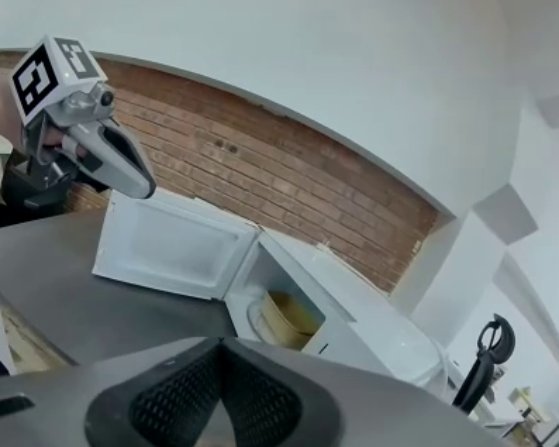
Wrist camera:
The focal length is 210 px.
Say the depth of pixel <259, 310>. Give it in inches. 21.7 in
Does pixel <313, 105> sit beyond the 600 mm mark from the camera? yes
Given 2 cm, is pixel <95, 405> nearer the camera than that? no
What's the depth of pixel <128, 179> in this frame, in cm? 17.1 cm
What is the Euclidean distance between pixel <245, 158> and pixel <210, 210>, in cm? 54.0 cm
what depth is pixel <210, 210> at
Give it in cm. 47.2 cm
